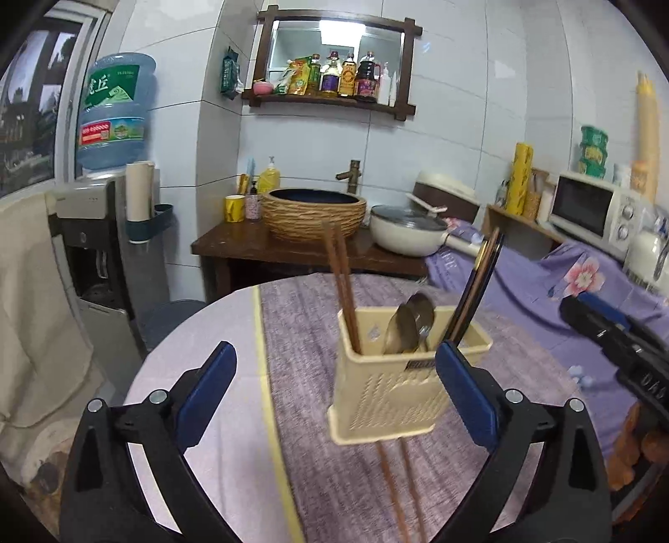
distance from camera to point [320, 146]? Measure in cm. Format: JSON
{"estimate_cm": 106}
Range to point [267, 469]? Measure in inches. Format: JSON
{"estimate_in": 8}
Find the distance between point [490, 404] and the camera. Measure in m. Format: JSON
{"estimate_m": 0.06}
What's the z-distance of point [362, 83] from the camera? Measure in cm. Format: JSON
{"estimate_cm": 84}
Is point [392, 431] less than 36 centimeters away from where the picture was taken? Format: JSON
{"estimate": true}
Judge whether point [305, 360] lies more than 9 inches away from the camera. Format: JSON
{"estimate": true}
